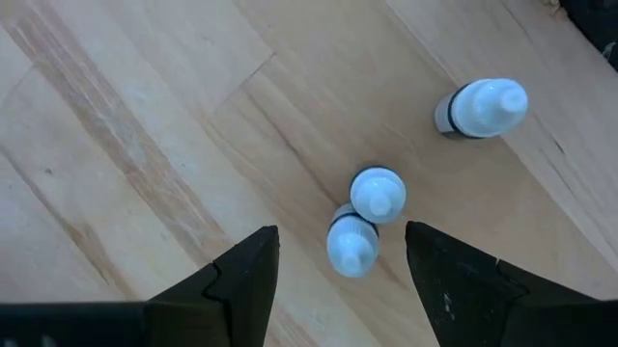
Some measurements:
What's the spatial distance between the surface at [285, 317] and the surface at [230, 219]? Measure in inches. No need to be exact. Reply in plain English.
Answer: From the surface at [285, 317] to the surface at [230, 219] it is 2 inches.
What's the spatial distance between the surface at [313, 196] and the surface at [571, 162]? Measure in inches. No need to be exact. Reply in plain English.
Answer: From the surface at [313, 196] to the surface at [571, 162] it is 4 inches.
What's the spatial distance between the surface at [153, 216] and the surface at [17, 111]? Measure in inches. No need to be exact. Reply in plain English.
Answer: From the surface at [153, 216] to the surface at [17, 111] it is 4 inches.
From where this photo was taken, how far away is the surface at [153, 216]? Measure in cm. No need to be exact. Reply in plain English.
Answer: The camera is separated from the surface at [153, 216] by 15 centimeters.
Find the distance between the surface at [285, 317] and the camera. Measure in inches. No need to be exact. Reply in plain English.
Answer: Relative to the camera, the surface at [285, 317] sits at a depth of 6 inches.
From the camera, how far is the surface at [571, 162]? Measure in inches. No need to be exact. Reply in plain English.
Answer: In this image, the depth of the surface at [571, 162] is roughly 5 inches.
